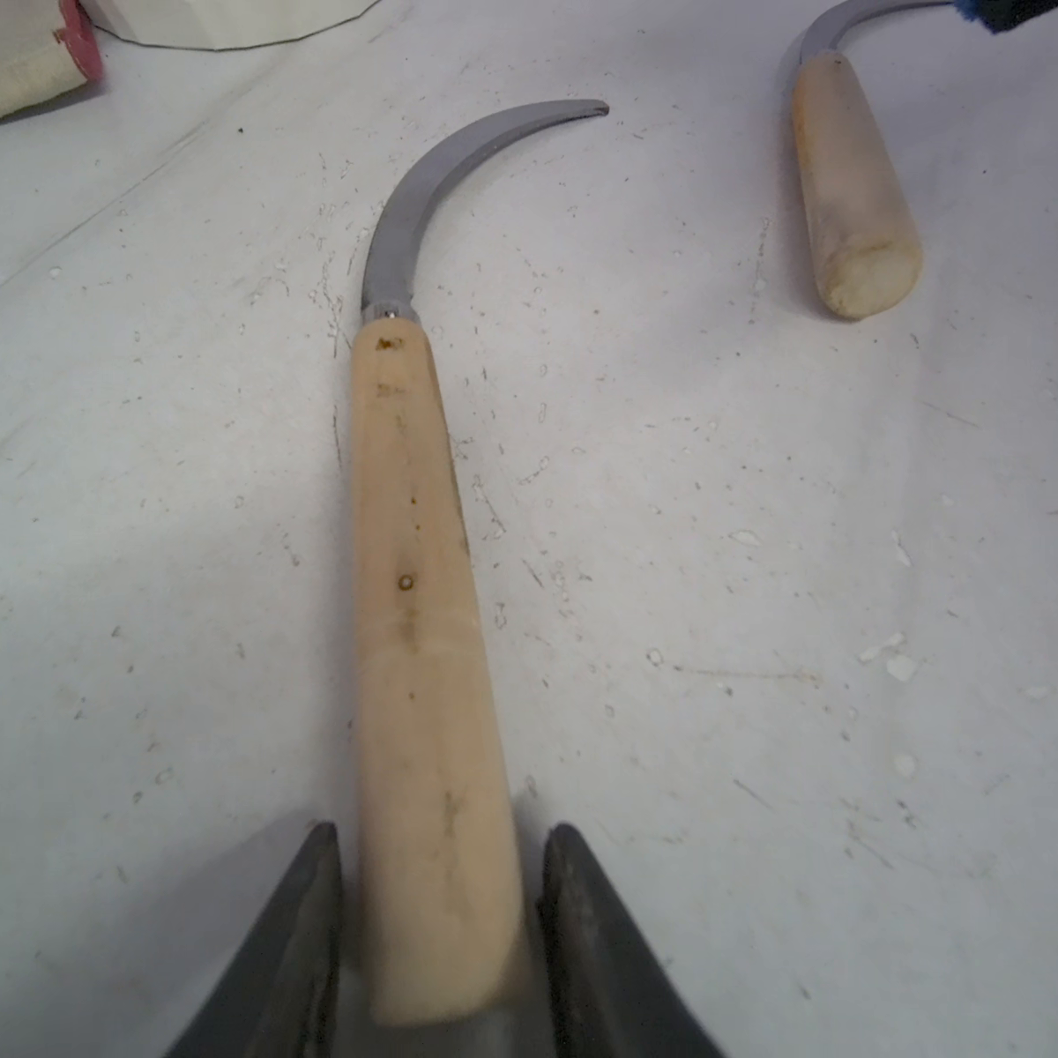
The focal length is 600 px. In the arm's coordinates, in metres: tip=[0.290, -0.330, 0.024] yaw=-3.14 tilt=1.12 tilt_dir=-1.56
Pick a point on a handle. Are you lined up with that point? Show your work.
Handle: pixel (441, 865)
Where the gripper would land if lowered straight down: (455, 856)
Gap right in the image ≈ -0.002 m
Gap up in the image ≈ -0.003 m
Image right, in the arm's axes = (cos(yaw), sin(yaw)) = (cos(-3.14), sin(-3.14)) = (-1.000, -0.002)
Image up, in the arm's axes = (-sin(yaw), cos(yaw)) = (0.002, -1.000)
Move = gap right × image right + gap up × image up = -0.002 × (-1.000, -0.002) + (-0.003) × (0.002, -1.000) = (0.002, 0.003) m
Goal = tip + move = (0.290, -0.330) + (0.002, 0.003) = (0.292, -0.327) m
Distance to move = √(0.002² + 0.003²) = 0.004 m
Lined up (within 0.02 m)? 0.004 < 0.02, so yes
